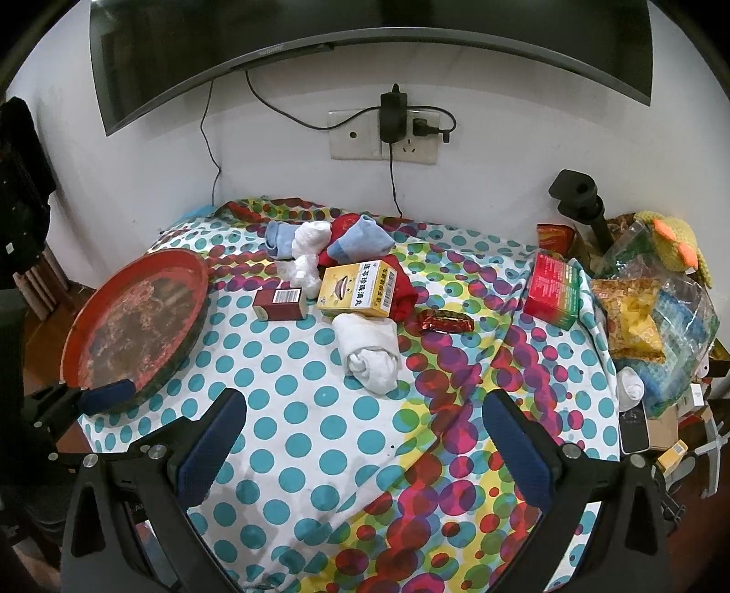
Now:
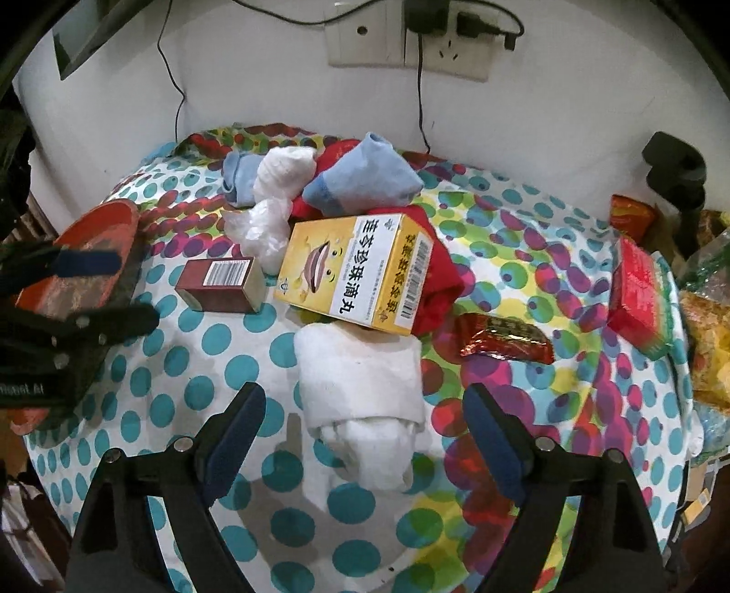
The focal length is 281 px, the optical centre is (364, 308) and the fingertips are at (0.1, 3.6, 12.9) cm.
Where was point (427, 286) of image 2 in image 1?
[396, 294]
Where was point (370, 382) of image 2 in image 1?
[372, 334]
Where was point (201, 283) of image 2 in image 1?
[271, 302]
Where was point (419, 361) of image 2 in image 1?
[395, 332]
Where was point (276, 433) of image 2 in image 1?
[321, 377]
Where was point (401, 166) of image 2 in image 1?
[382, 233]
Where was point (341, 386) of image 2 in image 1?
[358, 336]
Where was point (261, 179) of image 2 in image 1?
[298, 241]
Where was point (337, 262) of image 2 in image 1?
[352, 284]
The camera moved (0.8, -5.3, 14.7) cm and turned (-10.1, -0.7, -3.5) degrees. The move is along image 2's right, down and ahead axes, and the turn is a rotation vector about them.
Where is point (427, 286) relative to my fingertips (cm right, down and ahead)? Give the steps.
Same point in image 1: (396, 294)
Lens distortion: small
With the camera's turn undone = (396, 294) rotated by (10.1, 0.7, 3.5) degrees = (403, 246)
Disparity in y = 246 - 286 = -40 px
Pixels from centre = 246 - 308 = -62 px
Depth = (focal length × move down - pixels from centre × move ahead) / disparity = (281 × (-5.3) - (-62) × 14.7) / (-40) = (-1489.3 - (-911.4)) / (-40) = -577.9 / (-40) = 14.4 cm
Right of the camera = (x - centre x) × depth / focal length = (427 - 364) × 14.4 / 281 = 3.2 cm
Down from the camera = (y - centre y) × depth / focal length = (286 - 308) × 14.4 / 281 = -1.1 cm
From the fingertips = (right, down, depth) - fingertips = (3.2, -1.1, 14.4) - (0.1, 3.6, 12.9) = (3.1, -4.7, 1.5) cm
Between the fingers? no
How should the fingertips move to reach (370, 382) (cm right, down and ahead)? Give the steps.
Same point in image 1: (372, 334)
Lens distortion: small
With the camera's turn undone = (372, 334) rotated by (10.1, 0.7, 3.5) degrees = (375, 285)
Disparity in y = 285 - 382 = -97 px
Pixels from centre = 285 - 308 = -23 px
Depth = (focal length × move down - pixels from centre × move ahead) / disparity = (281 × (-5.3) - (-23) × 14.7) / (-97) = (-1489.3 - (-338.1)) / (-97) = -1151.2 / (-97) = 11.9 cm
Right of the camera = (x - centre x) × depth / focal length = (370 - 364) × 11.9 / 281 = 0.3 cm
Down from the camera = (y - centre y) × depth / focal length = (382 - 308) × 11.9 / 281 = 3.1 cm
From the fingertips = (right, down, depth) - fingertips = (0.3, 3.1, 11.9) - (0.1, 3.6, 12.9) = (0.2, -0.5, -1.0) cm
Between the fingers? yes
